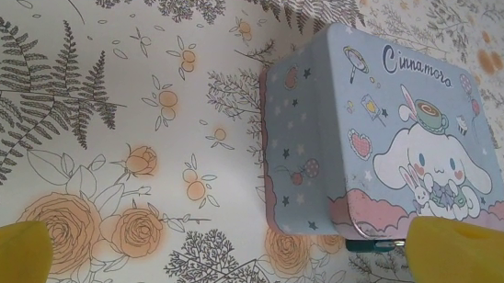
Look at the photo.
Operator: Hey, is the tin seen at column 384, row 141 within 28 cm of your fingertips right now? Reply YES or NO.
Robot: YES
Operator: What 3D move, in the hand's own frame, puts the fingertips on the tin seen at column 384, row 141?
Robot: 9.5 cm right, then 4.0 cm down, then 11.2 cm forward
